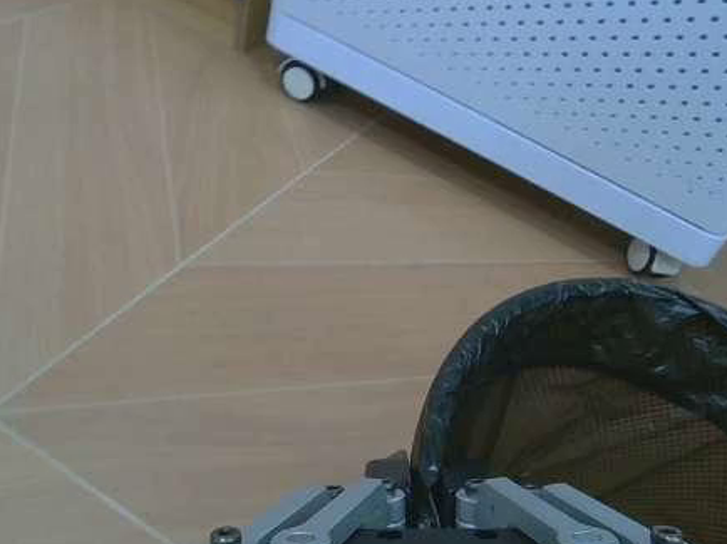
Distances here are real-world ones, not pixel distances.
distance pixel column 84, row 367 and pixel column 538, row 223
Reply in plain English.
About 51.5 centimetres apart.

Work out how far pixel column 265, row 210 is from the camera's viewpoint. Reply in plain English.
65.8 centimetres.

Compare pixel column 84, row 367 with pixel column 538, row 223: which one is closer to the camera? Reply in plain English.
pixel column 84, row 367

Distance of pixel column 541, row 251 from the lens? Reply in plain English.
I'd estimate 72.8 centimetres.

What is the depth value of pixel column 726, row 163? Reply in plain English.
Its depth is about 62.4 centimetres.

